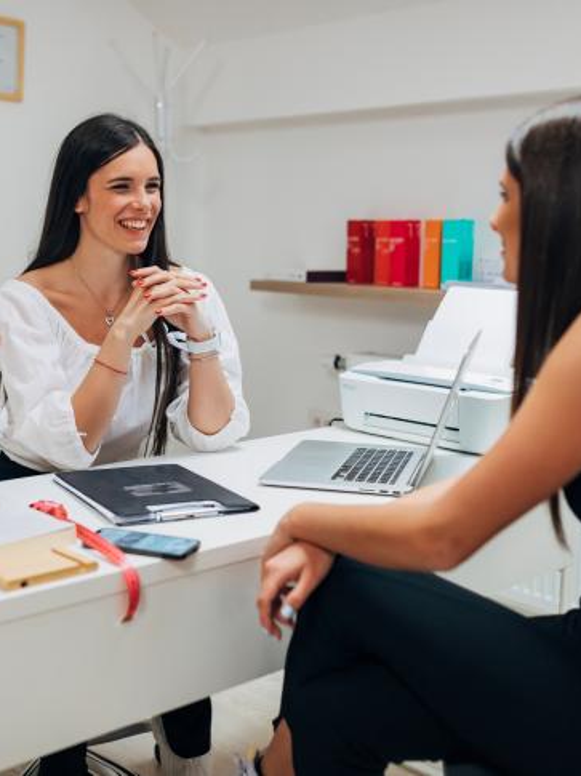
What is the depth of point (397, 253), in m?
3.246
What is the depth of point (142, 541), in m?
1.421
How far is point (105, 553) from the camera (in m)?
1.379
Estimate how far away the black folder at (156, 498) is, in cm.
168.6
